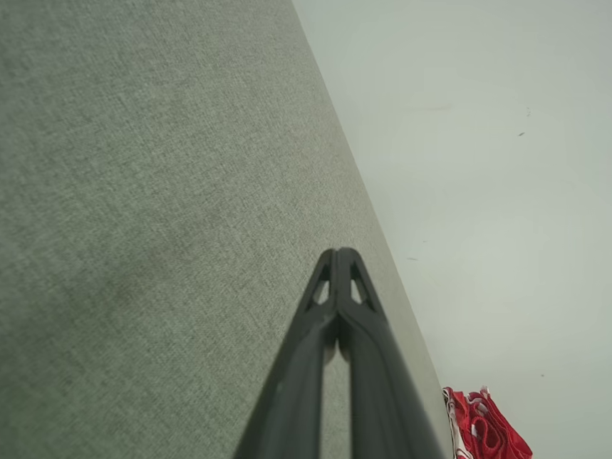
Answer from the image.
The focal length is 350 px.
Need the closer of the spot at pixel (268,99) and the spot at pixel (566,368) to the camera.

the spot at pixel (268,99)

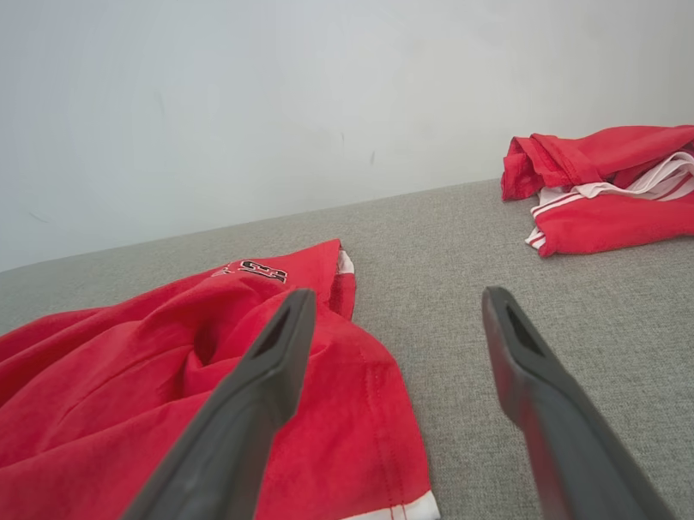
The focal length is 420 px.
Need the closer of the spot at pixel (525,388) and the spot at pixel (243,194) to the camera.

the spot at pixel (525,388)

